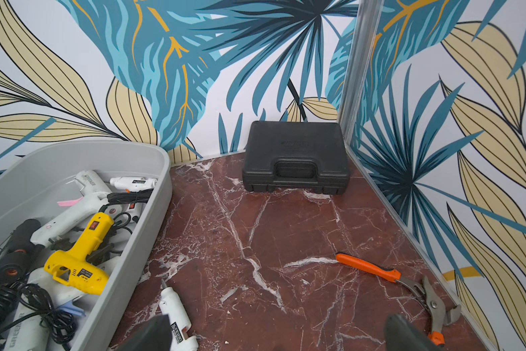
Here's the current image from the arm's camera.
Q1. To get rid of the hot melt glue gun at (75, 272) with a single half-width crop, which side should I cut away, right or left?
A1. left

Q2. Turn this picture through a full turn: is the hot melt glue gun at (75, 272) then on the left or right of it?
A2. left

